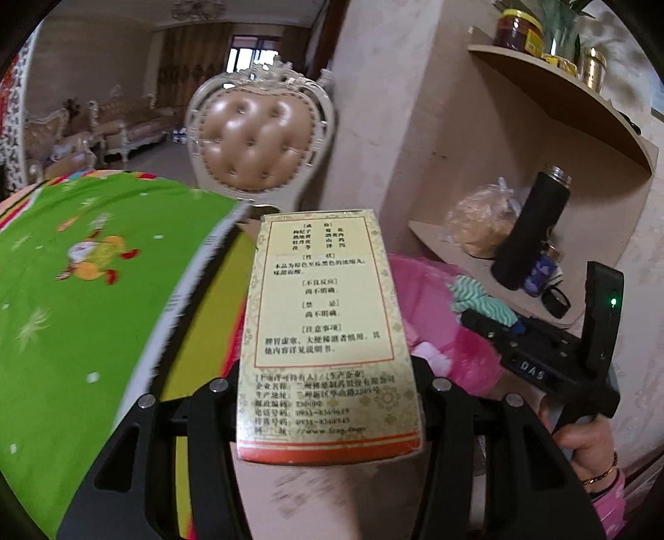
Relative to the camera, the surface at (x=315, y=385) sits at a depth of 7.3 centimetres.
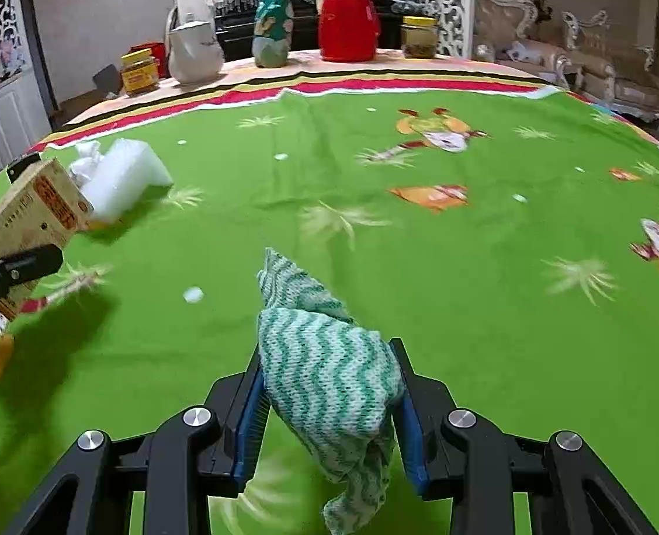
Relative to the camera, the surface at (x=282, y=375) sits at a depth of 9.3 centimetres.
